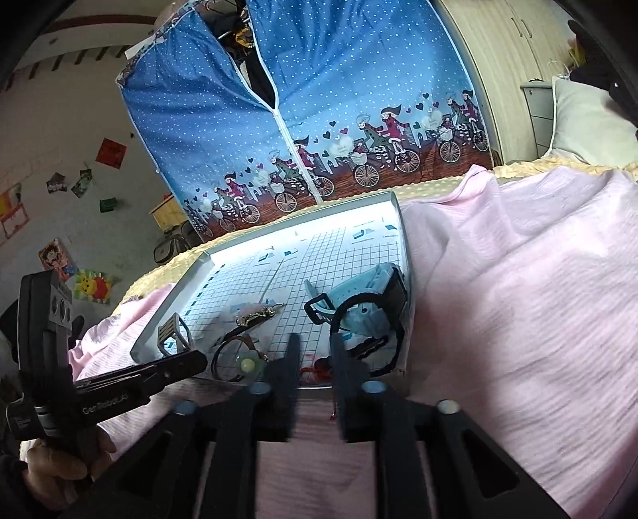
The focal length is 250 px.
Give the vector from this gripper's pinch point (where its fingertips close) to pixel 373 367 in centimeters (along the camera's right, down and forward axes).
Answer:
(3.8, 2.4, 2.7)

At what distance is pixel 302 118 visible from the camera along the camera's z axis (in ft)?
2.55

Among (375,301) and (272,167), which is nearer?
(375,301)

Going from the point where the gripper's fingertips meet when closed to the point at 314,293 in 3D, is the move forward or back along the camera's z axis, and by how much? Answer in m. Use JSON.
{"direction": "forward", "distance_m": 0.107}

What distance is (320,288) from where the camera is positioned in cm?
24.7

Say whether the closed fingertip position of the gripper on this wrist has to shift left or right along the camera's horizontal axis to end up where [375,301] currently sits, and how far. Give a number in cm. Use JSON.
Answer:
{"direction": "right", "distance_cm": 3.6}

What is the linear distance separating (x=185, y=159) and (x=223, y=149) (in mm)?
247

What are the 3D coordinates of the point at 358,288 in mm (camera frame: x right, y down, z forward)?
(31, 7, 175)

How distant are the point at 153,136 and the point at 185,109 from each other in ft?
0.93

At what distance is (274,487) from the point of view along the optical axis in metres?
0.10

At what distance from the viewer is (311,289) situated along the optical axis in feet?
0.79

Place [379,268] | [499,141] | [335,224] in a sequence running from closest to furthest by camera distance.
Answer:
[379,268]
[335,224]
[499,141]

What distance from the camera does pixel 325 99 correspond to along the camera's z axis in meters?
0.72

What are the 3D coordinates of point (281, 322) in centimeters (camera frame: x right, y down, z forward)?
(-3.2, 4.2, 23.3)

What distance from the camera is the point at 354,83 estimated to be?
652 mm

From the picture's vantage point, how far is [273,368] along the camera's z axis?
90 mm

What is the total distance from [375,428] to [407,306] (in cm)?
9.7

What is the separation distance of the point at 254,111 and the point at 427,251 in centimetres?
94.4

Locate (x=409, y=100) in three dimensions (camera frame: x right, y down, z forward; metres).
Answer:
(0.332, -0.622, 0.647)

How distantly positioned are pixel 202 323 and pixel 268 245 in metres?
0.16

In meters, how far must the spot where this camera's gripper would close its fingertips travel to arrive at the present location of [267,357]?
0.09

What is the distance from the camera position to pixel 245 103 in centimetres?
77.9

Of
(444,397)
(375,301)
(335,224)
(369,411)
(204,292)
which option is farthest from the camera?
(204,292)

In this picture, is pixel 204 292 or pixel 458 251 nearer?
pixel 458 251

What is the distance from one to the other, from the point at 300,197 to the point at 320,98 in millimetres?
425

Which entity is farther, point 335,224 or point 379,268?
point 335,224

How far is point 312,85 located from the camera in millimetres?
693
